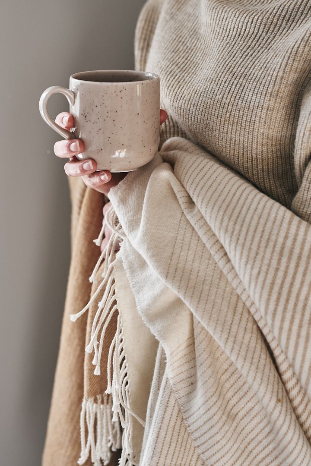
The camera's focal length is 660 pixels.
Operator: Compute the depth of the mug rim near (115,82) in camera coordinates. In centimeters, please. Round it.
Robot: 61
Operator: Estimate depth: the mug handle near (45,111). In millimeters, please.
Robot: 626
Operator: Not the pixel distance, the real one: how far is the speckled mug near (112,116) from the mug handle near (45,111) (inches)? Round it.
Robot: 3
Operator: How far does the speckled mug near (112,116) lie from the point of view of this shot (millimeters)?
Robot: 605
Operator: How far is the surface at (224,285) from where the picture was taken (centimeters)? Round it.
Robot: 62
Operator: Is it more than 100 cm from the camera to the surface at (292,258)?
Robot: No
